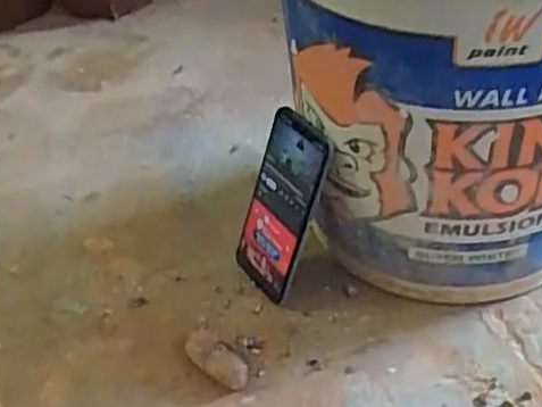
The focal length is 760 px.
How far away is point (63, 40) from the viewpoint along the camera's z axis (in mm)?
969

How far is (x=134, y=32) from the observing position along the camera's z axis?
40.02 inches

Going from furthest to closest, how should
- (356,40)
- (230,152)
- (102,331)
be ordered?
(230,152) → (102,331) → (356,40)

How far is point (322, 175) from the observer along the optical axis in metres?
0.605

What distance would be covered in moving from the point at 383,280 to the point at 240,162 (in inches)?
9.19

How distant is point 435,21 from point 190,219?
13.45 inches

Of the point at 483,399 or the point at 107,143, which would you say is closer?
the point at 483,399

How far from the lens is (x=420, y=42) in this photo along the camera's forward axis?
1.581ft

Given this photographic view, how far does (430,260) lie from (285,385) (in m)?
0.155

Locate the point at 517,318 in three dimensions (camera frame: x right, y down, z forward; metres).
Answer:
(0.207, 0.097, 0.636)

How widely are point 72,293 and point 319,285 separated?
0.747 feet

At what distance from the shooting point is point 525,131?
1.704ft

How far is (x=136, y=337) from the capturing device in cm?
65.1

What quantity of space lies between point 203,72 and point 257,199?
1.111 feet

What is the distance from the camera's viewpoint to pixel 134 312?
67.3 cm

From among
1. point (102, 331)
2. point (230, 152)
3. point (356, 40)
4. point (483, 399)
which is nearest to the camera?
point (356, 40)

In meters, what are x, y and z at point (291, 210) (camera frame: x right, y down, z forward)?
(0.017, 0.006, 0.631)

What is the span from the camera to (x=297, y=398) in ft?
1.958

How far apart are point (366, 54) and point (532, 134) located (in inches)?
5.02

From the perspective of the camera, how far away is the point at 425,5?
501 mm

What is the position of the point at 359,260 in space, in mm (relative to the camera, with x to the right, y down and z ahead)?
(77, 50, 661)

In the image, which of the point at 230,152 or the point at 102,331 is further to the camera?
the point at 230,152

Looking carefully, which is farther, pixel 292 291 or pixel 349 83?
pixel 292 291
